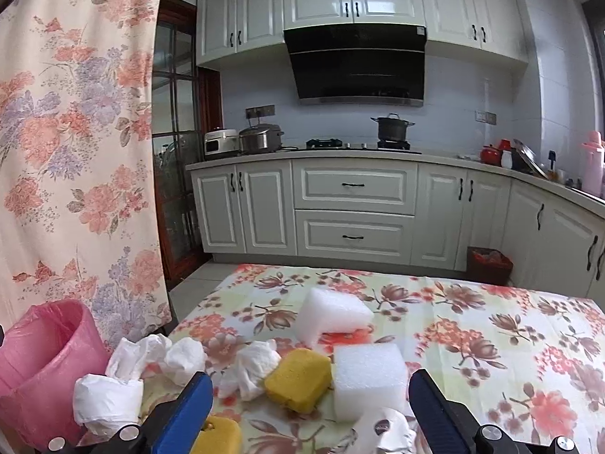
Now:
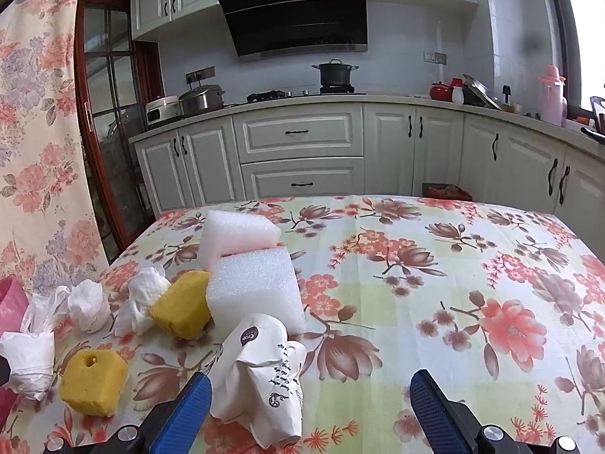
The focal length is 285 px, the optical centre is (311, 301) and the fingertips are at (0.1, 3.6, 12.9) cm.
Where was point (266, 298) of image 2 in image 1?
[387, 392]
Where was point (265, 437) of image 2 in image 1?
out of view
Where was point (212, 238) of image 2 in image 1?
[315, 316]
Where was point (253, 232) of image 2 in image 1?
[353, 316]
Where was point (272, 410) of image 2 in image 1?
out of view
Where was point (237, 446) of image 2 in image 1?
out of view
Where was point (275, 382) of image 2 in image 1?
out of view
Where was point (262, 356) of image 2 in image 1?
[394, 443]
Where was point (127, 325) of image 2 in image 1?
[232, 389]
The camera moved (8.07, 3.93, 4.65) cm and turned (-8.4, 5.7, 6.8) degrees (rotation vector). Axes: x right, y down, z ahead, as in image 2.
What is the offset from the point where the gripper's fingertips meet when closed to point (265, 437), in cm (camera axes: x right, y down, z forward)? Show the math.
Match in image 1: out of view, so can't triangulate
Depth ≈ 14.8 cm
Right of the camera ≈ -2.6 cm
Down from the camera ≈ 7.7 cm
From the fingertips = (right, down, depth) - fingertips = (-2.6, 7.7, 14.8) - (0.1, 3.6, 12.9) = (-2.7, 4.1, 1.9) cm
Between the fingers? no
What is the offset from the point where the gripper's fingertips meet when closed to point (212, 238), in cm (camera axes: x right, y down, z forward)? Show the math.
Match in image 1: (315, 316)
Lens distortion: too large to triangulate
Depth ≈ 29.4 cm
Right of the camera ≈ -10.9 cm
Down from the camera ≈ -7.0 cm
From the fingertips = (right, down, depth) - fingertips = (-10.9, -7.0, 29.4) - (0.1, 3.6, 12.9) = (-11.0, -10.6, 16.5) cm
Between the fingers? no
